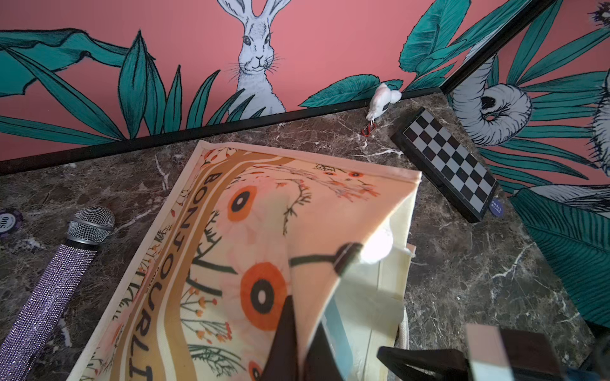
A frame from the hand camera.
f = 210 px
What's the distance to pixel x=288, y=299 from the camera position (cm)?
Pixel x=288, y=299 sits about 8.4 cm away.
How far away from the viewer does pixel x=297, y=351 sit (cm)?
Pixel x=297, y=351 sits about 6.5 cm away.
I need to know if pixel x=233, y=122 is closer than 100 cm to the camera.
Yes.
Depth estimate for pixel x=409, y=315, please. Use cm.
42.4 cm, roughly.
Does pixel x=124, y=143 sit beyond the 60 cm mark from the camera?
No.
